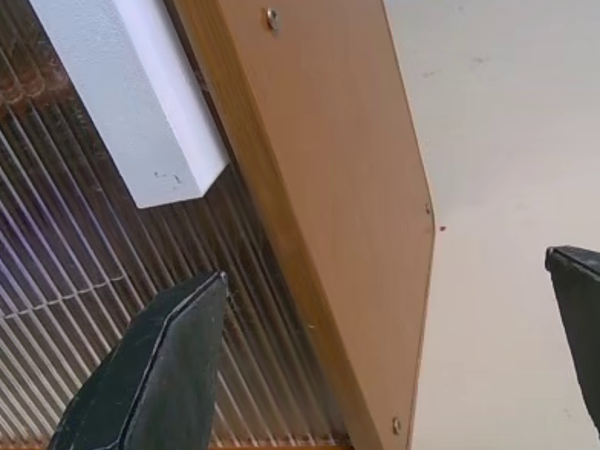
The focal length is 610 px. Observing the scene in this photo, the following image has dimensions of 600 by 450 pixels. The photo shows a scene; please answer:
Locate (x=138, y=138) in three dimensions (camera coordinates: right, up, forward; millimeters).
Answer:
(-36, 19, 134)

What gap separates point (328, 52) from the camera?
0.576 feet

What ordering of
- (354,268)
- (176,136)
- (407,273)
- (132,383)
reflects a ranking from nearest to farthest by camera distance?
(132,383) < (176,136) < (354,268) < (407,273)

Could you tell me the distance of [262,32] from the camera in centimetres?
13.6

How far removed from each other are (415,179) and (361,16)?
0.265ft

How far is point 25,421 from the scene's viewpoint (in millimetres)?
217

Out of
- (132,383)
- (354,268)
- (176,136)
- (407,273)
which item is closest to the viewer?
(132,383)

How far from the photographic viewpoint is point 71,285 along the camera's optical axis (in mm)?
179

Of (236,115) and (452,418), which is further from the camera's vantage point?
(452,418)

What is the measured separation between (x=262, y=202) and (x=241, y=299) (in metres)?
0.04

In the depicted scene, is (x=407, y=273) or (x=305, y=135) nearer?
(x=305, y=135)

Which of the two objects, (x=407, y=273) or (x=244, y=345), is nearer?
(x=244, y=345)

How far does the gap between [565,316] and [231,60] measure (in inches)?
3.19

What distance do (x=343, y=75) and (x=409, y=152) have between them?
0.08m

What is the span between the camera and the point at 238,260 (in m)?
0.16

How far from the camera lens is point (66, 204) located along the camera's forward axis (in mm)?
165

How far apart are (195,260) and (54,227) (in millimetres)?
42

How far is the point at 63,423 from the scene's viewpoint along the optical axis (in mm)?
69

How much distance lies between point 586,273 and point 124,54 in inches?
3.78

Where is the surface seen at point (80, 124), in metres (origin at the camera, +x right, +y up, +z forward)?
(-0.055, 0.025, 0.152)

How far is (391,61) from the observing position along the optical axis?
0.25 meters

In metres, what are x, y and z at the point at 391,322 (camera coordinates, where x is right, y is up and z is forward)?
(0.032, -0.033, 0.205)

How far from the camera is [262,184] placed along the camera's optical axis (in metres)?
0.14
